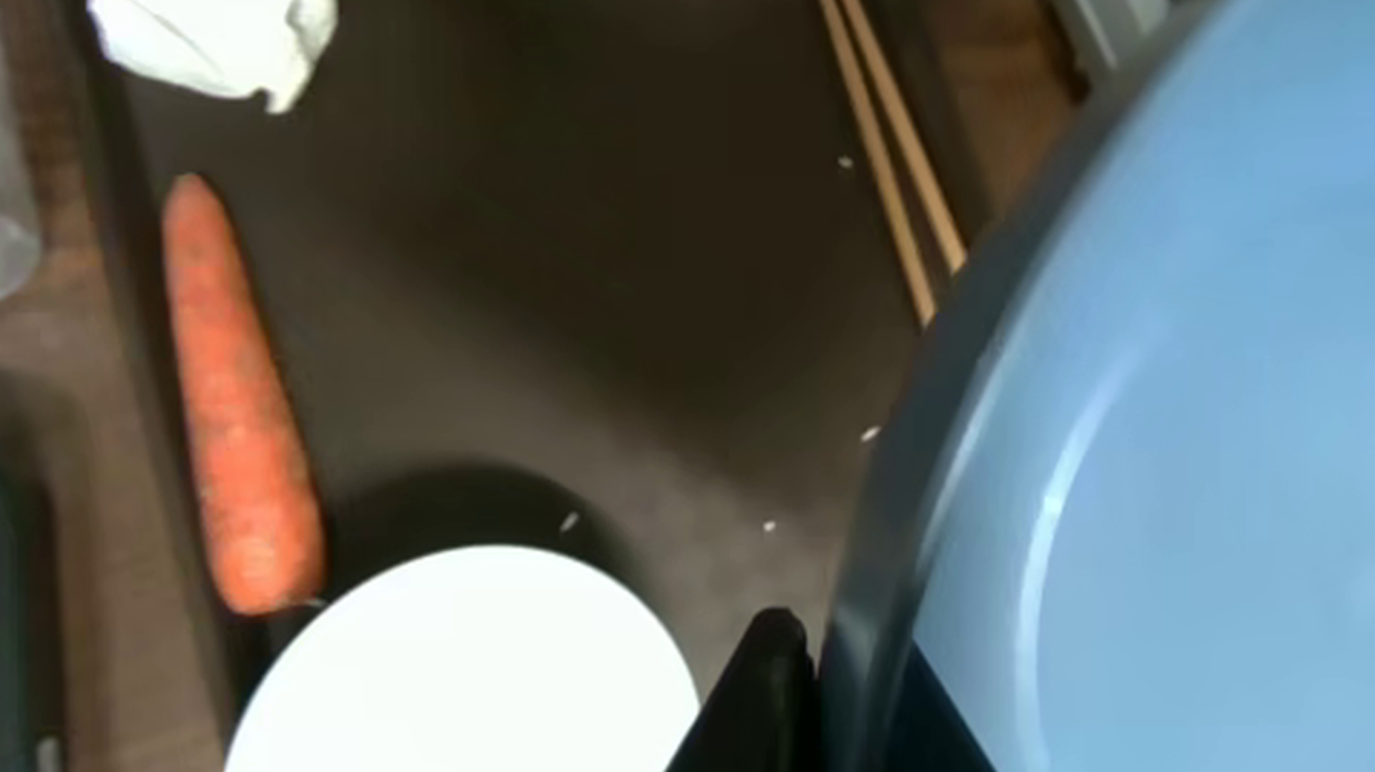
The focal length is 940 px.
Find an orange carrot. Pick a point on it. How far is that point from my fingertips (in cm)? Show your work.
Where the fingertips would meet: at (818, 655), depth ≈ 9.5 cm
Orange carrot: at (262, 529), depth ≈ 26.0 cm
Forward = object depth - fingertip depth = 26.0 - 9.5 = 16.5 cm
Right of the fingertips ≈ -15.8 cm
Down from the fingertips ≈ 2.4 cm
Straight-line distance = sqrt(forward^2 + right^2 + down^2) = sqrt(16.5^2 + (-15.8)^2 + 2.4^2) = 23.0 cm
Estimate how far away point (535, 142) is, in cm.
34.0
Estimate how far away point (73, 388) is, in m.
0.277
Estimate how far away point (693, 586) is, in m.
0.321
